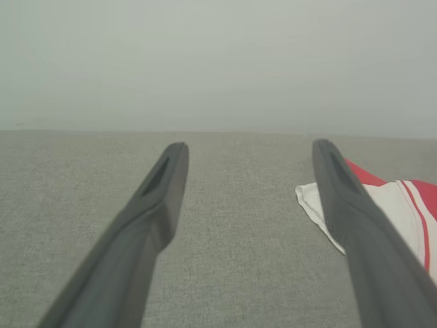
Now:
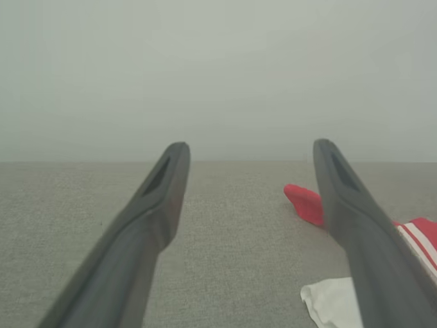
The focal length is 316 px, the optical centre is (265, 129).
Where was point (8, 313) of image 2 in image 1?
[34, 272]
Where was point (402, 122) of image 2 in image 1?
[429, 98]
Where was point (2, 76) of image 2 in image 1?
[24, 45]
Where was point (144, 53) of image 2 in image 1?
[164, 22]
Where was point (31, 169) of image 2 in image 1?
[54, 135]
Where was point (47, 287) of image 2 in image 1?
[72, 248]
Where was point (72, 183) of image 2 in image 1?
[95, 150]
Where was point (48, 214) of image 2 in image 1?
[72, 179]
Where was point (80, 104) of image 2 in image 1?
[101, 75]
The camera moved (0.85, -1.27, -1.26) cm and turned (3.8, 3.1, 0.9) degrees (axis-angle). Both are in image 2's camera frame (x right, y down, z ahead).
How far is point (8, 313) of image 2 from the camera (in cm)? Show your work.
Same point in image 1: (34, 272)
Lens distortion: too large to triangulate
Depth ≈ 22.1 cm
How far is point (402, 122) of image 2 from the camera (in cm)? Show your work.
Same point in image 1: (429, 98)
Lens distortion: small
Corrected for the turn = (429, 98) rotated by (-3.8, -3.1, -0.9) degrees = (407, 117)
Shift in x = 407 − 402 = 5 px, too small to triangulate
Depth ≈ 77.5 cm
